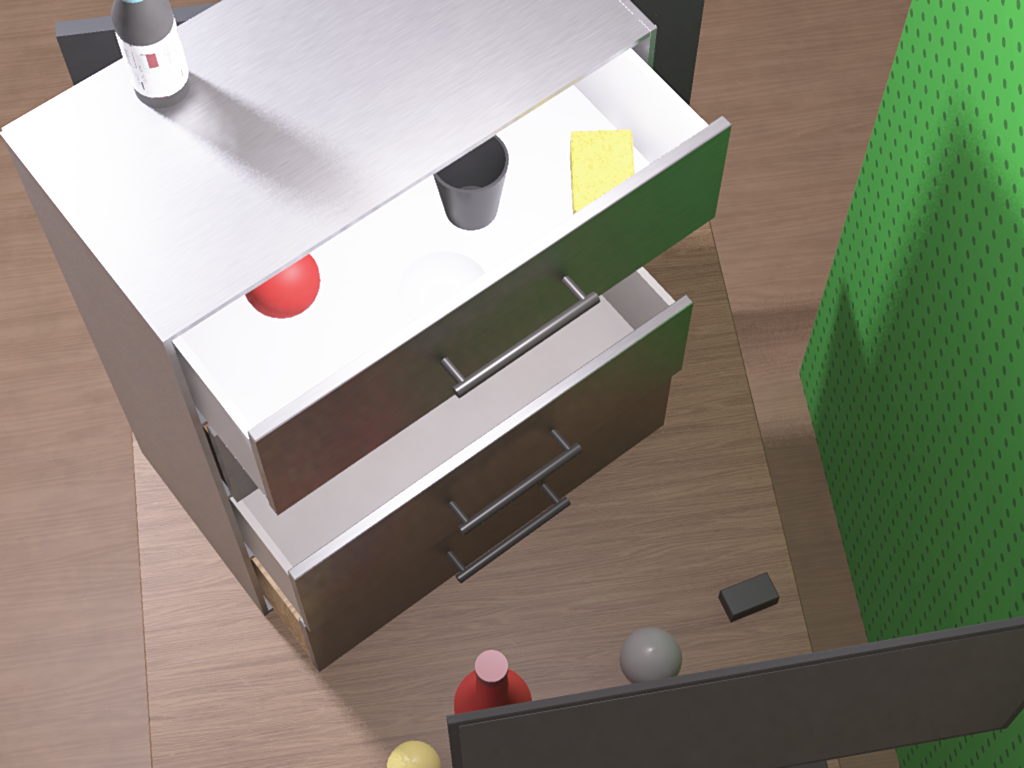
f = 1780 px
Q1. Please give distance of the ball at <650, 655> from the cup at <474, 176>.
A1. 0.56 metres.

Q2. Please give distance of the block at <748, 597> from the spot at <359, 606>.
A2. 0.43 metres.

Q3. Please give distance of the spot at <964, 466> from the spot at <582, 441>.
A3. 0.45 metres.

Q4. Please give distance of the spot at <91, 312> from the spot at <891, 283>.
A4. 1.02 metres.

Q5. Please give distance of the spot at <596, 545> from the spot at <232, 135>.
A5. 0.72 metres.

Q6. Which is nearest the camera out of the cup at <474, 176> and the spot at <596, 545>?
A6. The cup at <474, 176>.

